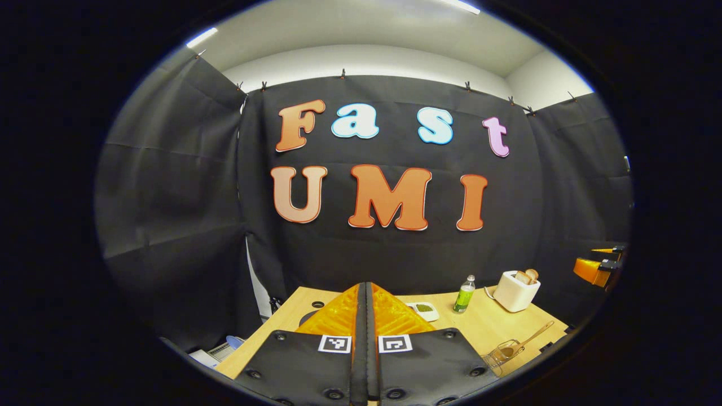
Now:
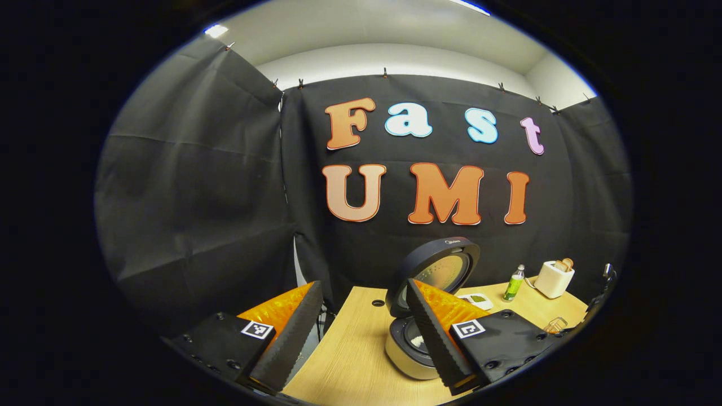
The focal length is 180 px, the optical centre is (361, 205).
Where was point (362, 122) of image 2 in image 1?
[310, 124]
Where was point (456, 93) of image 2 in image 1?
[412, 93]
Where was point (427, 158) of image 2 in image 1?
[372, 159]
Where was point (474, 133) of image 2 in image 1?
[425, 134]
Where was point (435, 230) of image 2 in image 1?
[377, 235]
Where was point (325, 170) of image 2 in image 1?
[273, 172]
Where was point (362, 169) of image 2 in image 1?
[305, 171]
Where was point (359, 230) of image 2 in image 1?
[302, 232]
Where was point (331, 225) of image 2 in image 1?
[280, 225]
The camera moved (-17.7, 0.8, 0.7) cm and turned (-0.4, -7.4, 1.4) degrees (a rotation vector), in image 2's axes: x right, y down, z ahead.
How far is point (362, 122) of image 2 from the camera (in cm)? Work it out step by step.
Same point in image 1: (310, 124)
Lens distortion: too large to triangulate
Depth by eye ≈ 87.2 cm
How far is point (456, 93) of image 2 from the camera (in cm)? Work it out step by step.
Same point in image 1: (412, 93)
Lens distortion: too large to triangulate
Depth by eye ≈ 72.5 cm
